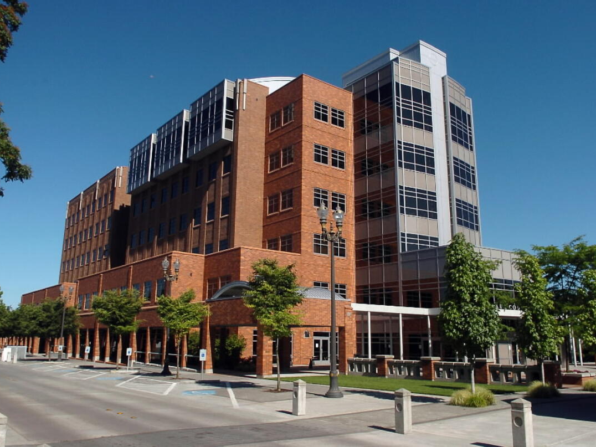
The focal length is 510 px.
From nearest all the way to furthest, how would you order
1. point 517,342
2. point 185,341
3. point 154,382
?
point 517,342
point 154,382
point 185,341

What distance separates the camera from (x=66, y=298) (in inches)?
2315

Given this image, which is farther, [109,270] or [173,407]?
[109,270]

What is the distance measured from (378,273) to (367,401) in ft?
81.9

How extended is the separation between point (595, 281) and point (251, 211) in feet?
87.9

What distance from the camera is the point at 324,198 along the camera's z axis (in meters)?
43.4

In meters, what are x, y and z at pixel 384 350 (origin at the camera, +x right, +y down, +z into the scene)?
(7.31, 10.75, 42.99)

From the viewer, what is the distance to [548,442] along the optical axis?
463 inches

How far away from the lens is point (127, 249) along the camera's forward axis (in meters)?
64.5

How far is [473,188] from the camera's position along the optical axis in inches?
1968

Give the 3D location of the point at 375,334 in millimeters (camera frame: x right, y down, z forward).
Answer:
(6744, 9605, 44160)

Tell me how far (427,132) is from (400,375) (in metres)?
24.6

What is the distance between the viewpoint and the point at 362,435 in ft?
41.8

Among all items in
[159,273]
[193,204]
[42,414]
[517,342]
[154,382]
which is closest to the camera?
[42,414]

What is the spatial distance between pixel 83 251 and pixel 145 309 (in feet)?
133

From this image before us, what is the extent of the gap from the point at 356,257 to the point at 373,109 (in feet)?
45.1

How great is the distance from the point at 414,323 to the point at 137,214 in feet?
127

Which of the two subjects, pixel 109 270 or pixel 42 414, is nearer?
pixel 42 414

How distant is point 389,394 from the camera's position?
21921 millimetres

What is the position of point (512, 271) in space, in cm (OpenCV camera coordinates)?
(1728, 384, 4136)

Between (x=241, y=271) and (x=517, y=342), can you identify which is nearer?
(x=517, y=342)

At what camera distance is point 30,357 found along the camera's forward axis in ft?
202

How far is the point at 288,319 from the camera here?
23465 millimetres
